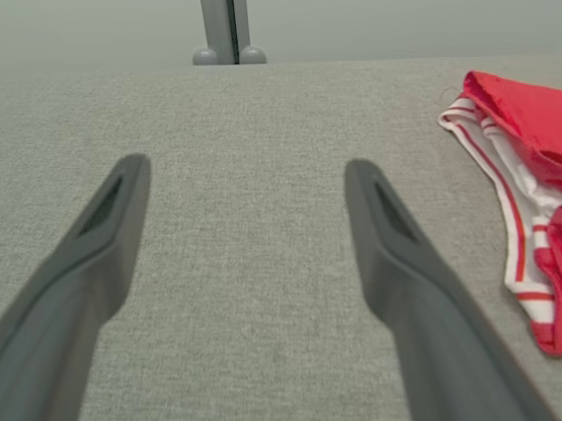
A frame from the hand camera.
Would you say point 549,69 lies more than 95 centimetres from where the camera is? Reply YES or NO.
NO.
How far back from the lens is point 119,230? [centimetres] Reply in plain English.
Looking through the camera, point 119,230 is about 8.3 centimetres away.
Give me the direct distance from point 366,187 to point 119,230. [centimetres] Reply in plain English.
Measured in 3D, the distance from point 366,187 to point 119,230 is 4.6 centimetres.
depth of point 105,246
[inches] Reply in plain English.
Point 105,246 lies at roughly 3.1 inches from the camera.
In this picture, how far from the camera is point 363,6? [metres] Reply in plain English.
The distance from the camera to point 363,6 is 0.633 metres.
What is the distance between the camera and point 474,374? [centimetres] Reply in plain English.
Seen from the camera, point 474,374 lies at a depth of 6.6 centimetres.
